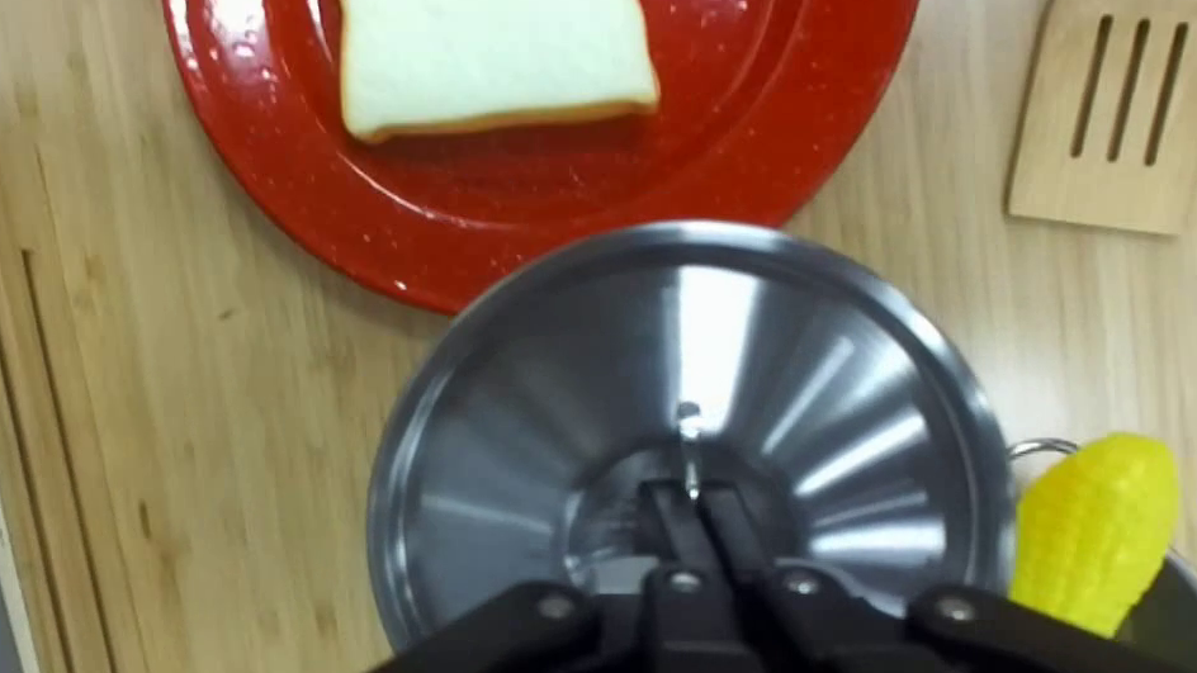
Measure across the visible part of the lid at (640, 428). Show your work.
Actual span ≈ 11.1 cm
Edge pixels: (380, 448), (987, 403)
Span in pixels = √((987 − 380)² + (448 − 403)²) = 609 px
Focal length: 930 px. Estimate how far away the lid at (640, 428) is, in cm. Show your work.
Depth = focal length × actual span ÷ span in pixels = 930 × 11.1 ÷ 609 = 17.0 cm
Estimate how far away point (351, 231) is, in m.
0.334
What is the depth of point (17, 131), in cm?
36.4
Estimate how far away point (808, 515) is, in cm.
17.3
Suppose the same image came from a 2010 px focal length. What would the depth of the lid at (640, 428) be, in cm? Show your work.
Depth = focal length × actual span ÷ span in pixels = 2010 × 11.1 ÷ 609 = 36.6 cm
